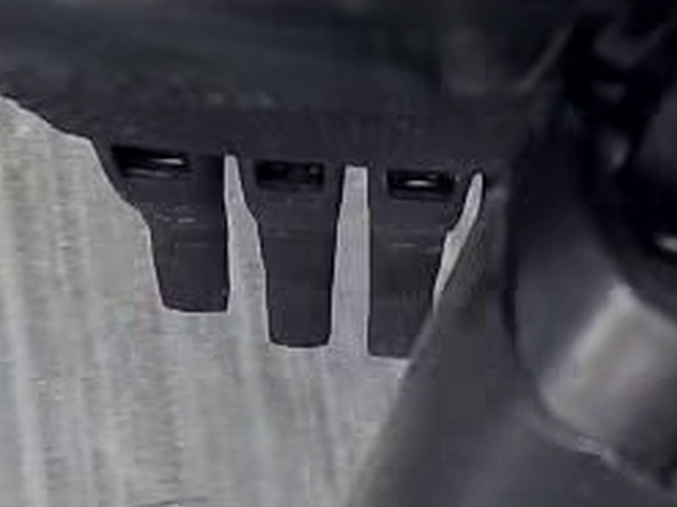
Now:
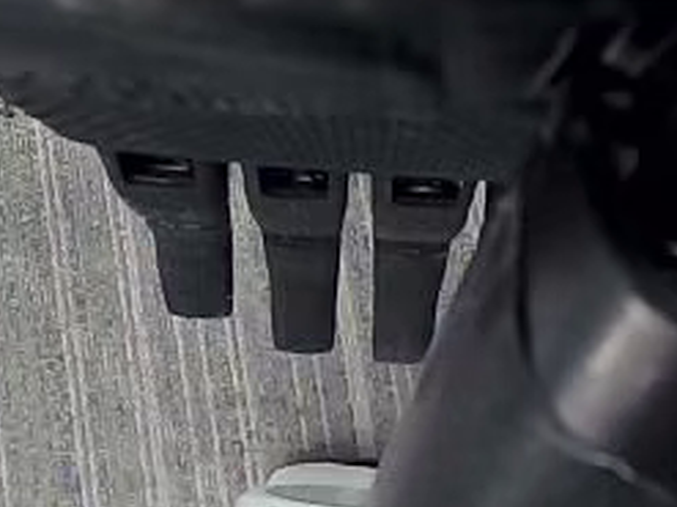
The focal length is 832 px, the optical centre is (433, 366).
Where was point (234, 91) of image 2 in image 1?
on the gripper
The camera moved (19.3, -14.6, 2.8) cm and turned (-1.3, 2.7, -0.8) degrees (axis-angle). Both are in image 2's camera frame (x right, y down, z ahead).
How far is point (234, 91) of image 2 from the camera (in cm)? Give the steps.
Same point in image 1: it moves with the camera, so can't triangulate
Estimated depth ≈ 5.5 cm
